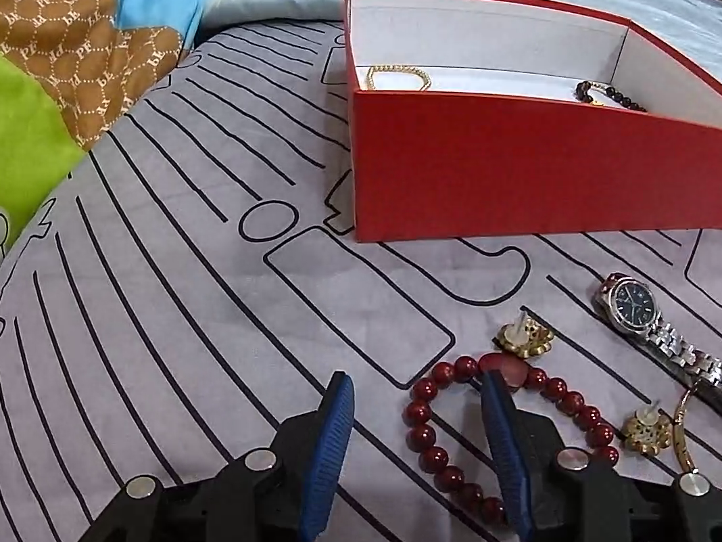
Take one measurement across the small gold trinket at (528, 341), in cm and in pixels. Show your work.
Physical size ≈ 1.7 cm
Edges: (505, 325), (545, 353)
Size in pixels = √((545 − 505)² + (353 − 325)²) = 49 px
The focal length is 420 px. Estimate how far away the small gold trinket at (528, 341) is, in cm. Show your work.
Distance from the camera = focal length × physical size / size in pixels = 420 × 1.7 / 49 = 14.6 cm
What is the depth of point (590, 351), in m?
0.144
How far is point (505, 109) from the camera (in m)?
0.125
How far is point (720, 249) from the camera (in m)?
0.186
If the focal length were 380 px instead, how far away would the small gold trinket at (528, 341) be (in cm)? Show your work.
Distance from the camera = focal length × physical size / size in pixels = 380 × 1.7 / 49 = 13.2 cm
